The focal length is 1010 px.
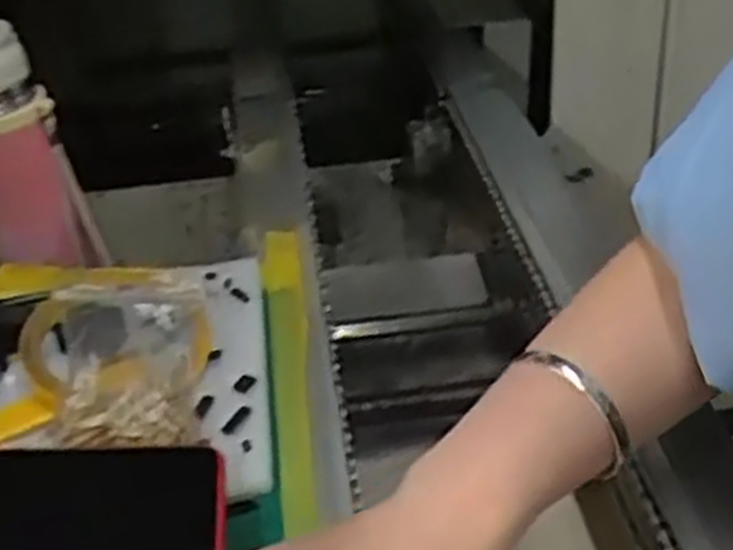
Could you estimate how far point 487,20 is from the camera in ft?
3.210

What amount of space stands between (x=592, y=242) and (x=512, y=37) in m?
0.226

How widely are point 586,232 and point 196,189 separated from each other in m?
0.358

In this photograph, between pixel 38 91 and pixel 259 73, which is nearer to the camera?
pixel 38 91

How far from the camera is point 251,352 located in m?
0.542

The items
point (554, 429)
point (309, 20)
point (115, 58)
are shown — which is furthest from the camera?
point (309, 20)

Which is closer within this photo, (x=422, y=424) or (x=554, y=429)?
(x=554, y=429)

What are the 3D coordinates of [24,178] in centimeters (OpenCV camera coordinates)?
(-23.0, -6.5, 67.9)

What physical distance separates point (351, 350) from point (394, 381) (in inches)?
1.61

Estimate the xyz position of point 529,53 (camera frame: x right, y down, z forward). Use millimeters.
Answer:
(166, -225, 1018)

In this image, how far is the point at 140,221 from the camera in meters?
0.874

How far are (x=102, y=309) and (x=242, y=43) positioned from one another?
2.402 feet

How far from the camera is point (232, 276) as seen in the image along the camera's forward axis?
59.3 centimetres

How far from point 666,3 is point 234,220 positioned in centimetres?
42.8

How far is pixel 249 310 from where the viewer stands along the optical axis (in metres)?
0.572

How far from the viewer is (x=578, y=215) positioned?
3.064 feet

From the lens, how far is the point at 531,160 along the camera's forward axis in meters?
0.904

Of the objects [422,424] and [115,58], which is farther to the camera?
[115,58]

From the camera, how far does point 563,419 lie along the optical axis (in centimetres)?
37.6

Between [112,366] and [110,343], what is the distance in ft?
0.043

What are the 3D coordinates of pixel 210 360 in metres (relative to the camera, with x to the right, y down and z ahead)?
(-0.081, 0.044, 0.528)

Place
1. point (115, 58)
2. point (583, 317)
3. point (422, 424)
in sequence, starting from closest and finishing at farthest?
point (583, 317) < point (422, 424) < point (115, 58)

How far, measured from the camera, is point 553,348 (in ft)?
1.335
